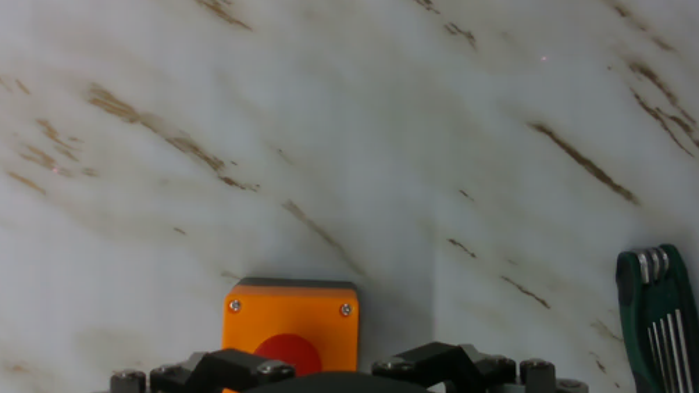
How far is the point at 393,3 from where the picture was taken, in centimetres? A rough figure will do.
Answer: The camera is 41 centimetres from the point at 393,3.
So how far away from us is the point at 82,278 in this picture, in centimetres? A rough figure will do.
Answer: It's 41 centimetres away.
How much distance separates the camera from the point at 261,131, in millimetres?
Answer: About 407 millimetres.
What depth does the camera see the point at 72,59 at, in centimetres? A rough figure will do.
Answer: 40 centimetres or so.
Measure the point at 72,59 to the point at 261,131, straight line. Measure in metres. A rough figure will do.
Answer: ~0.13 metres
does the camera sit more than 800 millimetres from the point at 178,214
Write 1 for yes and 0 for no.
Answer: 0
